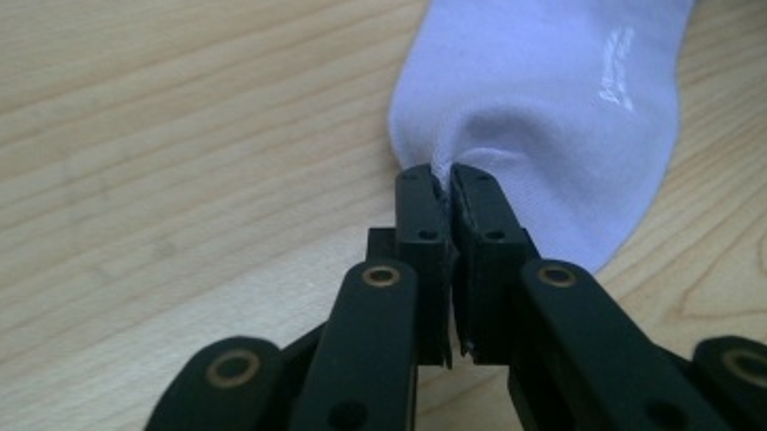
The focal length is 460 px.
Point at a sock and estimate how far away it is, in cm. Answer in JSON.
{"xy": [533, 98], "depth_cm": 11.6}
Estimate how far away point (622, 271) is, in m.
0.121
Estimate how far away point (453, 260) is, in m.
0.089
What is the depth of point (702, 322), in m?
0.117
